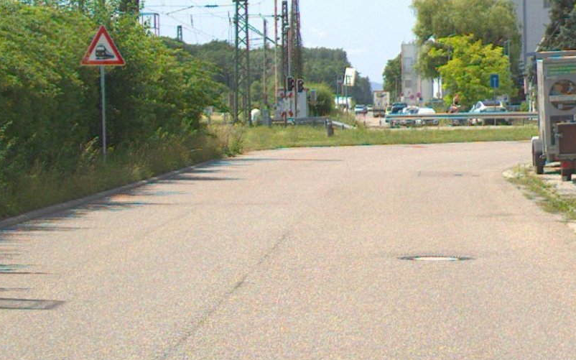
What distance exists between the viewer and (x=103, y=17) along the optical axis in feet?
136

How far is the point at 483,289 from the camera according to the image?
64.9 ft

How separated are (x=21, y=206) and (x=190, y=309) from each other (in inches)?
483

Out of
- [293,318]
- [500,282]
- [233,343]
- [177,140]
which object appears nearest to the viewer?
[233,343]

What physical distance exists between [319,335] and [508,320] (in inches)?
67.2

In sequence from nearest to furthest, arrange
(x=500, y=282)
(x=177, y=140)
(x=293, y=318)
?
(x=293, y=318) < (x=500, y=282) < (x=177, y=140)

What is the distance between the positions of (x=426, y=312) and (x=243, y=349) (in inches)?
118

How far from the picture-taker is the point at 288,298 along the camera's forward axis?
19.0 meters

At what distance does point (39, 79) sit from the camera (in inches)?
1340

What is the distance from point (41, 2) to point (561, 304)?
22.6m

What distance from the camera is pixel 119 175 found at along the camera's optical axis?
39333mm

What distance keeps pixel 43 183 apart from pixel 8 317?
14.8 meters

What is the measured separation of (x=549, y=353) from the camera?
14.9 meters

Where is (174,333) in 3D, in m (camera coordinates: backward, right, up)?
(-16.22, -0.75, -1.00)

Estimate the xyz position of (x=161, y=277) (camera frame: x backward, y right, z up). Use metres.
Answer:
(-21.40, -1.09, -0.84)

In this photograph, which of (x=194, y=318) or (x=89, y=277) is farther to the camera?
(x=89, y=277)

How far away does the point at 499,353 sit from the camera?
14.9 m

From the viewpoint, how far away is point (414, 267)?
22.7 meters

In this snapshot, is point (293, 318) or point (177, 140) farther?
point (177, 140)

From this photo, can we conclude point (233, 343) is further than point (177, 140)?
No

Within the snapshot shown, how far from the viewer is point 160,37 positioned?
48.7 m

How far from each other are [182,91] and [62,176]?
18.4 metres

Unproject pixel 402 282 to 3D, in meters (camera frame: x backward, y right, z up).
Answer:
(-20.64, 0.96, -0.86)
